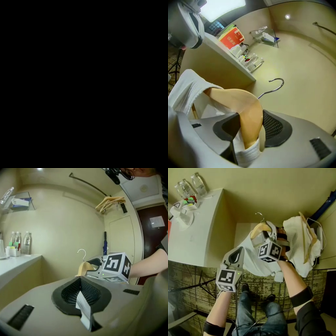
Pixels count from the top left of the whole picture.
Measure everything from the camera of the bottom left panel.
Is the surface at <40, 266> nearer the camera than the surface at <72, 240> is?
yes
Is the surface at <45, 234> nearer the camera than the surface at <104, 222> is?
yes
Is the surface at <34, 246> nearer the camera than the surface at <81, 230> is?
yes
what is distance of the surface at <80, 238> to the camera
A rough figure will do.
60 centimeters
